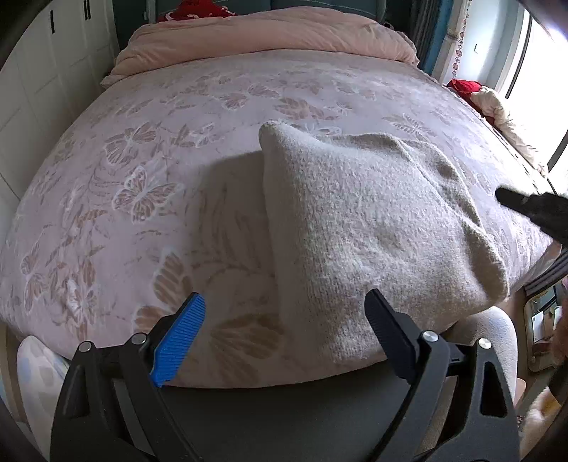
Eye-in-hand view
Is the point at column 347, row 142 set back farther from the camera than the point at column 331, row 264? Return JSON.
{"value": true}

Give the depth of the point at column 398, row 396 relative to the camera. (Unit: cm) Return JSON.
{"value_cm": 14.2}

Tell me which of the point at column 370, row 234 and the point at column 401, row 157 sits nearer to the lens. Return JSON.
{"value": "point at column 370, row 234"}

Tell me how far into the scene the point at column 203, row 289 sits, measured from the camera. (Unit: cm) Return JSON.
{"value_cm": 19.2}

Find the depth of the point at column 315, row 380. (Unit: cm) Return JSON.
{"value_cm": 15.8}

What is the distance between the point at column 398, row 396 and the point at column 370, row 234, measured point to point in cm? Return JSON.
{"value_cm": 16.3}

